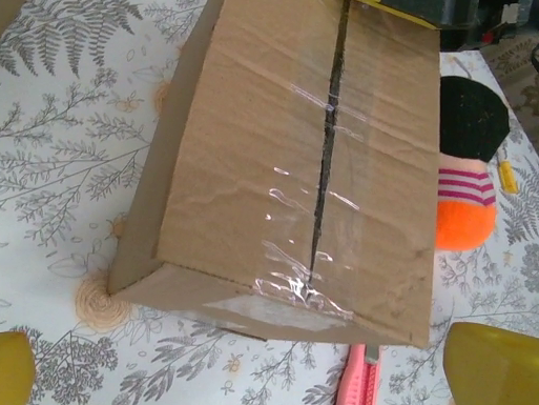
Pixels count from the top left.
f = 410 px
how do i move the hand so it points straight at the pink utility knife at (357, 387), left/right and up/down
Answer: right by 10.6 cm / down by 21.8 cm
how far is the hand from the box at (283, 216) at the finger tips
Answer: 8.7 cm
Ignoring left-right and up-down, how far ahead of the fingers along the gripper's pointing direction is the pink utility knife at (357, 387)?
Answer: 16.8 cm
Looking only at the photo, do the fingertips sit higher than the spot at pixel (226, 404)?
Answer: yes
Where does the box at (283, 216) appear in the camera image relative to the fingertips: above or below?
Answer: above
